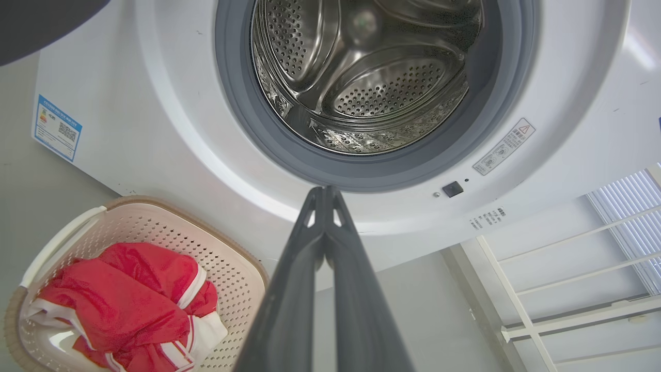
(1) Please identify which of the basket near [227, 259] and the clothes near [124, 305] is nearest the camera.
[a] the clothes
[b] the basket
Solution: [a] the clothes
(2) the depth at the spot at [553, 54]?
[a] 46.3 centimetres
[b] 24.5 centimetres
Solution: [b] 24.5 centimetres
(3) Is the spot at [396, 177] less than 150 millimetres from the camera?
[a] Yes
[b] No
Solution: [b] No
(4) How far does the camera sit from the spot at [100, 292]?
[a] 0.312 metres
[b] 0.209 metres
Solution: [a] 0.312 metres
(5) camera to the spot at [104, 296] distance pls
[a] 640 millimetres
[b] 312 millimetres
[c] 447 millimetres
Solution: [b] 312 millimetres
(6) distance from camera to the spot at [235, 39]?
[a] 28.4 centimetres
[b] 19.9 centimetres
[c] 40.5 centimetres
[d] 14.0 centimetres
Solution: [a] 28.4 centimetres
